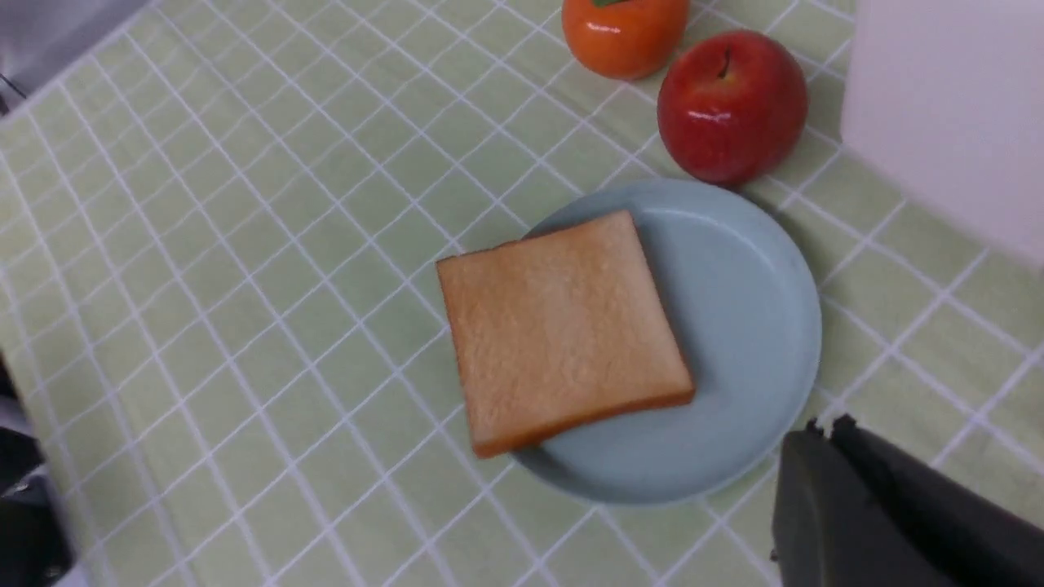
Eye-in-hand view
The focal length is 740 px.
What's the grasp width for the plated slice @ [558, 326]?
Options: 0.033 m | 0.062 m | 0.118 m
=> 0.118 m
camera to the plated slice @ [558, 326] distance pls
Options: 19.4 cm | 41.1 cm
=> 41.1 cm
